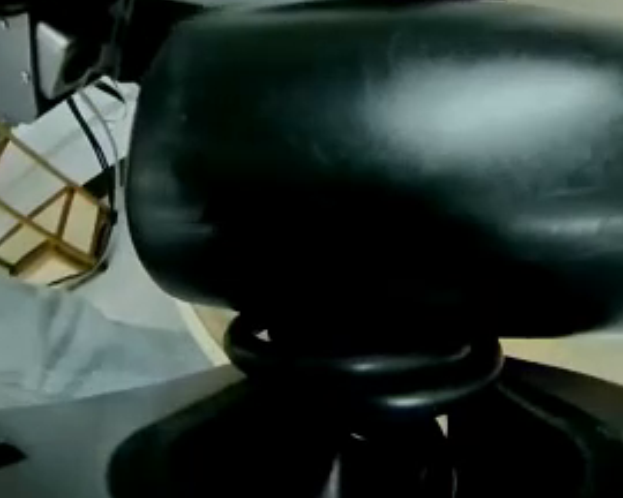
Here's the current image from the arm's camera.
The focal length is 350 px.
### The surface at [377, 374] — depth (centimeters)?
9 cm

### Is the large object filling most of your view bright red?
No, it's black.

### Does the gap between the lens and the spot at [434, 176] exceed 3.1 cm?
Yes

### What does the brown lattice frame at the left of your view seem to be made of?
Probably wood.

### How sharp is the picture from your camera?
Rather soft and blurry.

